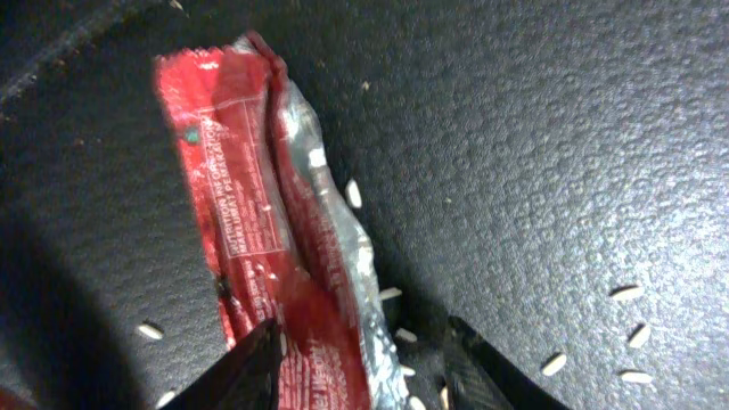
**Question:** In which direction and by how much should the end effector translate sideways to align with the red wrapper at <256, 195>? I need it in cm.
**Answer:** left: 2.4 cm

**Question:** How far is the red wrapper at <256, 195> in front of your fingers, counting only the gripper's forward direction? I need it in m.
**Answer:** 0.007 m

